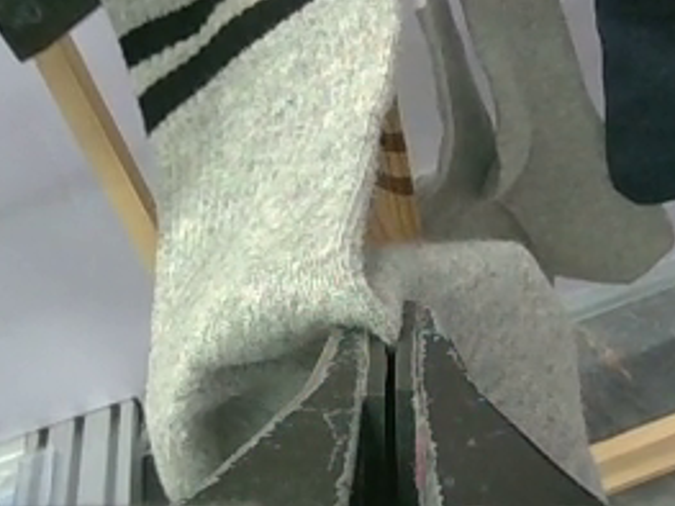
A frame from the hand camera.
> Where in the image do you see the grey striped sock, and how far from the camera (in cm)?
x=250, y=160, 20.8 centimetres
